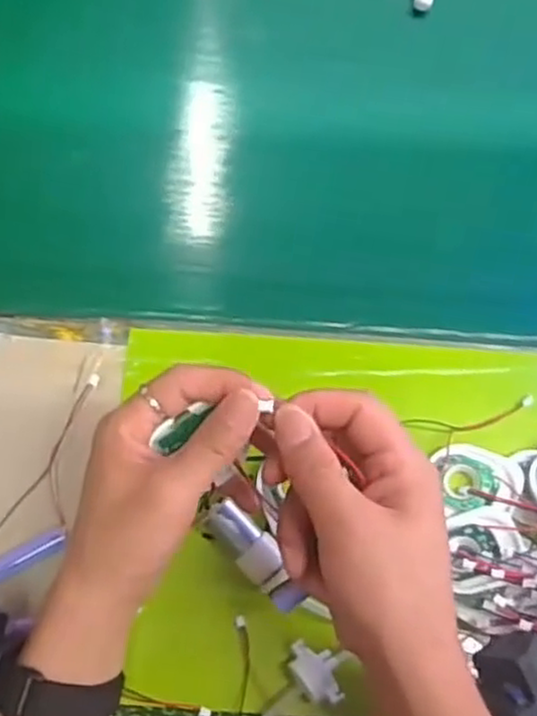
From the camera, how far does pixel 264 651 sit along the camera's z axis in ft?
1.349

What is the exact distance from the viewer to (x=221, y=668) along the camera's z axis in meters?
0.408

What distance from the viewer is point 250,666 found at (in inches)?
16.07

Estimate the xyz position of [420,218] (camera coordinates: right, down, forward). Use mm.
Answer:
(226, -206, 1142)

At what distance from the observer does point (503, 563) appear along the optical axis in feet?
1.348

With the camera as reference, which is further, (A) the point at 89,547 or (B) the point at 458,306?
(B) the point at 458,306

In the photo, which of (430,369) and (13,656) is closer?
(13,656)

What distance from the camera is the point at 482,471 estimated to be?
45.2cm

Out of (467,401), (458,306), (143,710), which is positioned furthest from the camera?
(458,306)

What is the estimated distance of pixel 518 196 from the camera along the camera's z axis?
1077 millimetres

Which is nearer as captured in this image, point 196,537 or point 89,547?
point 89,547

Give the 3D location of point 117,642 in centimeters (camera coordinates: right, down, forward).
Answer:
(-7.8, 14.7, 35.0)

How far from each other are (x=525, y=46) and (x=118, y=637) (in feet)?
2.930

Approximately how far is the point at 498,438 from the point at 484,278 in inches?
28.08

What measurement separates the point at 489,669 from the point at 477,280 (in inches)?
34.30

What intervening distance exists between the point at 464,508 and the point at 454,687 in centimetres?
15.2

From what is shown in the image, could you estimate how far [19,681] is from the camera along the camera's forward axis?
0.330 m

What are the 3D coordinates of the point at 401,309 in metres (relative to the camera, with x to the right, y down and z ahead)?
(0.210, -0.072, 1.186)

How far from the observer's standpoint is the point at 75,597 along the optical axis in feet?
1.075

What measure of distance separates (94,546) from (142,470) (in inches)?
1.68

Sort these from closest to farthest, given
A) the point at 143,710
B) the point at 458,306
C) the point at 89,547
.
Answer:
1. the point at 89,547
2. the point at 143,710
3. the point at 458,306

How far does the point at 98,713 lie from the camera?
33.8 cm

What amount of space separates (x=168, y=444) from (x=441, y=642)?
156 mm
